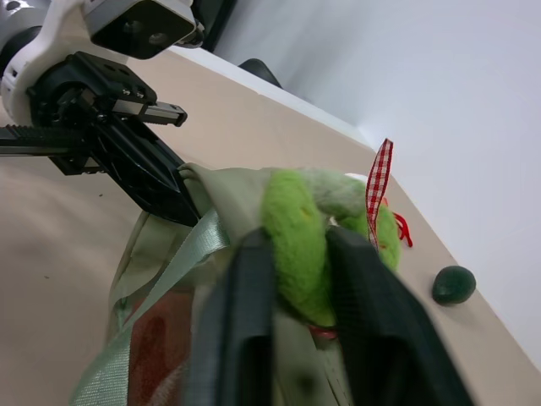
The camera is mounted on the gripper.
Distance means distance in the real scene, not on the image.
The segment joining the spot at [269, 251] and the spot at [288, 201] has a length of 1.9 centimeters.
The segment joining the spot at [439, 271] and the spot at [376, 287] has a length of 58.2 centimeters.
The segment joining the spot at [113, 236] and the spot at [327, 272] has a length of 21.6 centimeters.
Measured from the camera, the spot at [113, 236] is 25.8 centimeters away.
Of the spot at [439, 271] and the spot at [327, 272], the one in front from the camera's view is the spot at [327, 272].
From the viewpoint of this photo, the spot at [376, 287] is 7.0 centimeters away.
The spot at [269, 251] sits 8.1 centimeters from the camera.
